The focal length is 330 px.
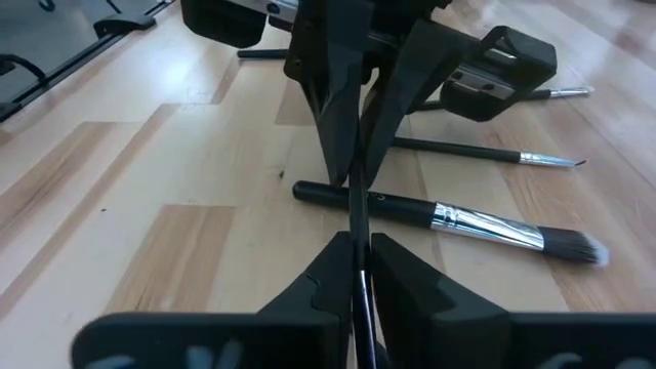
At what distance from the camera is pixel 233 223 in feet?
0.51

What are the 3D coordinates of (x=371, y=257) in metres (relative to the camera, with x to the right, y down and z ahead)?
(0.013, 0.021, 0.098)

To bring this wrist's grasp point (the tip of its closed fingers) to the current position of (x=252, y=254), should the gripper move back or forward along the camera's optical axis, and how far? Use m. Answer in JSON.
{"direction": "forward", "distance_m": 0.033}

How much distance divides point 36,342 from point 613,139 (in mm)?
302

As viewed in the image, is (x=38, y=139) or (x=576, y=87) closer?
(x=38, y=139)

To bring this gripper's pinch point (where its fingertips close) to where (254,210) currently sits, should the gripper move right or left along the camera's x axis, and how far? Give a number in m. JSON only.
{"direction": "left", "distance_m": 0.046}

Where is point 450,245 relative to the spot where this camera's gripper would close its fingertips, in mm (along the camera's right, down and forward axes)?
(42, 7, 35)

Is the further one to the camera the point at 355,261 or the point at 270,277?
the point at 270,277

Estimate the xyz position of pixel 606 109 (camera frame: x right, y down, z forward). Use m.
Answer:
(0.195, -0.054, 0.231)

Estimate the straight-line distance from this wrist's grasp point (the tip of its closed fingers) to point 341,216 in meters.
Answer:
0.05

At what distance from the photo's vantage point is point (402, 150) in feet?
0.64

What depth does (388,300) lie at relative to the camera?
0.08 meters

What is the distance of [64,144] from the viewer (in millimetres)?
203

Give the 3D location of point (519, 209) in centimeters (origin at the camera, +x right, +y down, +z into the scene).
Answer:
(9.2, 1.1, 16.0)

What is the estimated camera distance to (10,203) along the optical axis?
0.541 feet

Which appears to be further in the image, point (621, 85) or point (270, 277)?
point (621, 85)

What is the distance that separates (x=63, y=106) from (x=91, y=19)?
20.2cm

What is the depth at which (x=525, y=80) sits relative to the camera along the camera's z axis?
160mm

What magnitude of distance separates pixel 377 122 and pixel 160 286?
110mm

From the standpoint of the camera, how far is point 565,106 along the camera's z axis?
23.4cm

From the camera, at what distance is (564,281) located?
0.13 meters

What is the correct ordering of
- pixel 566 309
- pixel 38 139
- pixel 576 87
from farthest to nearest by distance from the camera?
pixel 576 87 > pixel 38 139 > pixel 566 309

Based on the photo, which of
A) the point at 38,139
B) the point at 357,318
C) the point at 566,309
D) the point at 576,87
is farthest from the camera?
the point at 576,87

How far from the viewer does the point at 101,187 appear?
0.569ft

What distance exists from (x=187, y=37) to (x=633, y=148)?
1.237 feet

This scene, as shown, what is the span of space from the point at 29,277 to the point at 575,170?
0.27 m

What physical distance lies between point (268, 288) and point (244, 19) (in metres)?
0.13
